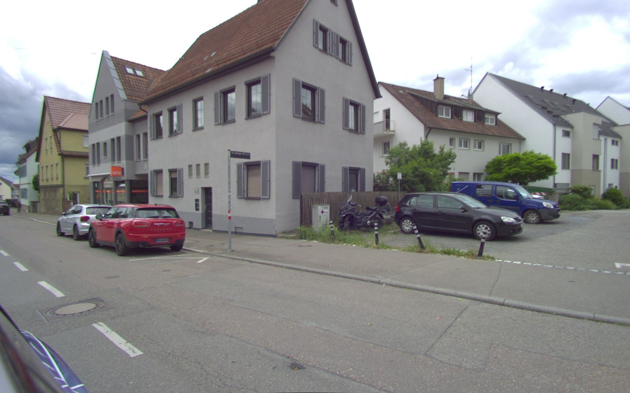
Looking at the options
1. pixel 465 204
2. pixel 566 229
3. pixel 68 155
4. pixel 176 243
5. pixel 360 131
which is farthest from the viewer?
pixel 68 155

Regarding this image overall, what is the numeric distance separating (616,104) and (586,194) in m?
29.0

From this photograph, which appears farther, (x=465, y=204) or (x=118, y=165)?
(x=118, y=165)

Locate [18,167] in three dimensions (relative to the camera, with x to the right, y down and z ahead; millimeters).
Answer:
(-44173, -4128, 49610)

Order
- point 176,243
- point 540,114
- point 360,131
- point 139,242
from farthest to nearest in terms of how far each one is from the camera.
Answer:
point 540,114, point 360,131, point 176,243, point 139,242

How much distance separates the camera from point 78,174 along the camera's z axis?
32.8m

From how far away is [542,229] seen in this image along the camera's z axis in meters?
12.2

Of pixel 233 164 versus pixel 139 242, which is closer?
pixel 139 242

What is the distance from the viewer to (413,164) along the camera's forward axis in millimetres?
17197

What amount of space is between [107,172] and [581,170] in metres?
39.4

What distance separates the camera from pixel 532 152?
84.0 feet

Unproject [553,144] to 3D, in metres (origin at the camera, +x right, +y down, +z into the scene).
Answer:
(21.05, -4.27, 28.32)

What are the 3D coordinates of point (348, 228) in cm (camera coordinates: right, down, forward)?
(142, 118, 1199)

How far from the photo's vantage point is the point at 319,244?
999 cm

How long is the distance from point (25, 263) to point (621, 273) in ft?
40.8

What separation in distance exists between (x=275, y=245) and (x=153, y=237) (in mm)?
3491

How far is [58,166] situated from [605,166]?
55.4 meters

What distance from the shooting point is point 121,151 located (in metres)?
21.9

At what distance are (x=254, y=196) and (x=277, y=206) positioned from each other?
51.6 inches

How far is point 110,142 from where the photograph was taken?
23.2 meters

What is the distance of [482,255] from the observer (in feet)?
24.7

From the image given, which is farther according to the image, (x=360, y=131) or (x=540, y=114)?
(x=540, y=114)

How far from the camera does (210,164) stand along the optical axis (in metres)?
14.8
